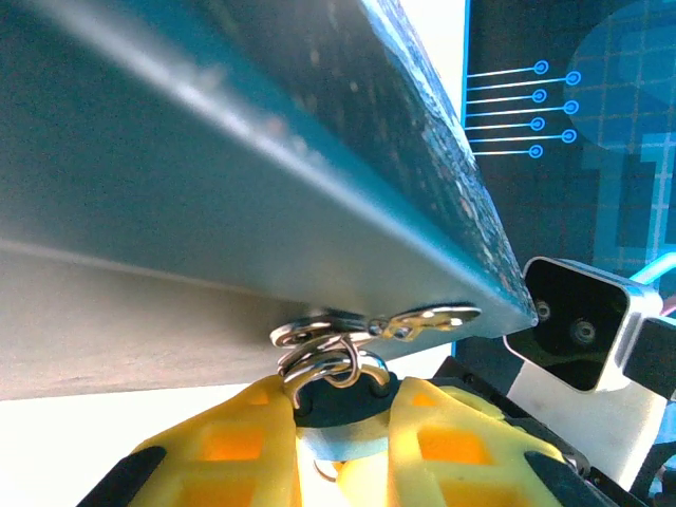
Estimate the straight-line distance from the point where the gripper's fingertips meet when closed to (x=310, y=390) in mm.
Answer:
14

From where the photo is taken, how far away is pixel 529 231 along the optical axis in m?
0.580

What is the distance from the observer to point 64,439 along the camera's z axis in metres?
0.129

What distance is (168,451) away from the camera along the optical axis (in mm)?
62

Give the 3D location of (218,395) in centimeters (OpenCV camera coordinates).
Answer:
(-5.4, 6.4, 18.3)

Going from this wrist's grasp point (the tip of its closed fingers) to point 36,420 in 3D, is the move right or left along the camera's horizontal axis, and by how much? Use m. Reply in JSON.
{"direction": "left", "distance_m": 0.091}

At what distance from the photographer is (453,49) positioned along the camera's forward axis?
48.4 centimetres

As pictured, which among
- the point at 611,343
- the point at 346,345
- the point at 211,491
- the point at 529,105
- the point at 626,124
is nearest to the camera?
the point at 211,491

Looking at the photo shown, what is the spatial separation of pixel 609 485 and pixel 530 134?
517mm

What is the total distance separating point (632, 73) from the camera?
502 mm

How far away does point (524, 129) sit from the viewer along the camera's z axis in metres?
0.567

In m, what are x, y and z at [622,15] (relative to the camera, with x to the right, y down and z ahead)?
(0.350, -0.292, 0.501)

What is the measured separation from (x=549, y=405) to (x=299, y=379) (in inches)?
5.16

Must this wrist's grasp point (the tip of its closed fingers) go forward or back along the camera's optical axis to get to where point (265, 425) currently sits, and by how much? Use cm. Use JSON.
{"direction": "back", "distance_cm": 2.4}

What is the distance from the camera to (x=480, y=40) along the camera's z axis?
0.582 meters

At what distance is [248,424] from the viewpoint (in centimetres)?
6.9

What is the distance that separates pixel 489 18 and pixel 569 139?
20.5 cm

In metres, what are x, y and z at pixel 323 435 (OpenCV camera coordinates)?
(-0.002, 0.030, 0.067)

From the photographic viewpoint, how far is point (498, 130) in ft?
1.916

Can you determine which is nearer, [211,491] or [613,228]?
[211,491]

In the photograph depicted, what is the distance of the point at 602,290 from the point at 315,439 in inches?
5.05

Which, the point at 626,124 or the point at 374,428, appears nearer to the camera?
the point at 374,428

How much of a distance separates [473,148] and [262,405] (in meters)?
0.596

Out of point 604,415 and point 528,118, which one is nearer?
point 604,415

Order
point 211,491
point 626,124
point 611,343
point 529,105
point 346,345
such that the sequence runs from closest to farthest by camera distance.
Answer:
point 211,491
point 346,345
point 611,343
point 626,124
point 529,105

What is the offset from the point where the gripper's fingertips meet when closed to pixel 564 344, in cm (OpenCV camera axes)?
(8.5, 0.1, 6.2)

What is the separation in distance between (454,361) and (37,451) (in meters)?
0.158
